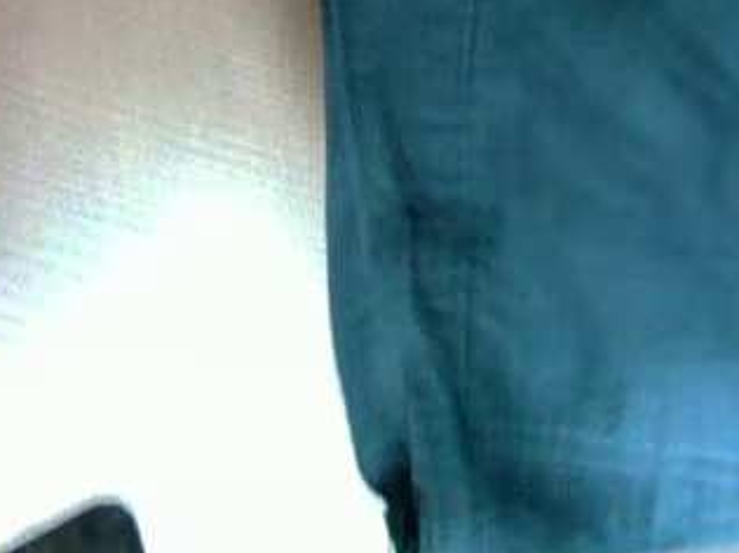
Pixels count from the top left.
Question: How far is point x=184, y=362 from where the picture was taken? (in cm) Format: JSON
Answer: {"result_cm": 25.0}

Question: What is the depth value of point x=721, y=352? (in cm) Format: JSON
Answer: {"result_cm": 25.0}

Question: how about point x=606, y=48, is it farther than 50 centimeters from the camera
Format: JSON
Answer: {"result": false}

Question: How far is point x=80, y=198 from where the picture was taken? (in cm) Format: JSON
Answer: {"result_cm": 23.5}

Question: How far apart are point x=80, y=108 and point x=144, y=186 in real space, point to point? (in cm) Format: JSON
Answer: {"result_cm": 2.7}

